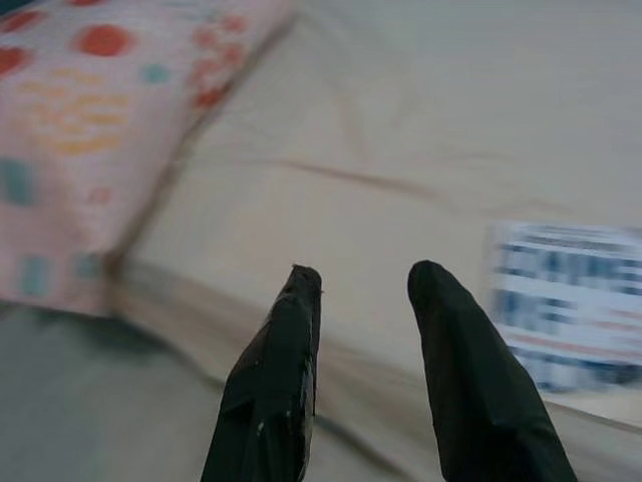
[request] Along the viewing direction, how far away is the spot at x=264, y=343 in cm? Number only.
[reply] 7.1
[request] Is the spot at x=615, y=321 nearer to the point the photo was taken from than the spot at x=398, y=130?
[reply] yep
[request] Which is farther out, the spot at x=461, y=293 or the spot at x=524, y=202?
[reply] spot at x=524, y=202
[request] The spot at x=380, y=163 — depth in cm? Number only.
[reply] 35.9
